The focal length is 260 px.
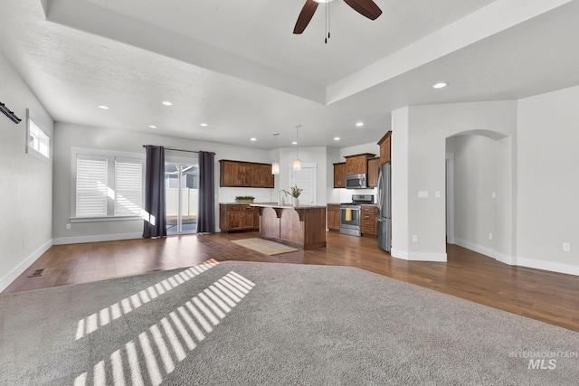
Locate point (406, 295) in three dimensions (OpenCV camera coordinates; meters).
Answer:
(1.31, 1.14, 2.85)

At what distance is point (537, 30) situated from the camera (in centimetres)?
249

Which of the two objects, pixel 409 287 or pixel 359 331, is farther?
pixel 409 287

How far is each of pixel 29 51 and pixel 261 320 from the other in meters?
4.00

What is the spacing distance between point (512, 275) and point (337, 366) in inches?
140

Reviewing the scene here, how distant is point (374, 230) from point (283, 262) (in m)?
3.68

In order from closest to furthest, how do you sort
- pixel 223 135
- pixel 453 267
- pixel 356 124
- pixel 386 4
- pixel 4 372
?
pixel 4 372 → pixel 386 4 → pixel 453 267 → pixel 356 124 → pixel 223 135

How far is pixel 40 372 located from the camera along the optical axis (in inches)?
61.1

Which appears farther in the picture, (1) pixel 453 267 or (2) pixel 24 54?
(1) pixel 453 267

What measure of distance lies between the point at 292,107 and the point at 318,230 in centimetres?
265

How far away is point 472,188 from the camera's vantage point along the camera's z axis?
17.8 ft

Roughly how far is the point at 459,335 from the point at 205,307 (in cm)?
222

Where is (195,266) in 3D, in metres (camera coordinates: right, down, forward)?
(-1.48, 1.16, 4.04)

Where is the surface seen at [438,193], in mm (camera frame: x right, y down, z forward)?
(2592, 0, 4441)

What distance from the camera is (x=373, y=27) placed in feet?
9.51

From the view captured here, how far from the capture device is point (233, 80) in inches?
142

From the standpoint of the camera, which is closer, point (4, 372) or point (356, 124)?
point (4, 372)

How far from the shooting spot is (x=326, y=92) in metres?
4.61

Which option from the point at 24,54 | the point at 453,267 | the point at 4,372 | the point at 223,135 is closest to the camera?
the point at 4,372

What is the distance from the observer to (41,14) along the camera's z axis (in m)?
2.42

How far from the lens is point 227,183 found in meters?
8.05

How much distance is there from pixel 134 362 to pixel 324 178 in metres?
7.23

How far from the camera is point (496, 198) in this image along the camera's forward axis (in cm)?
470
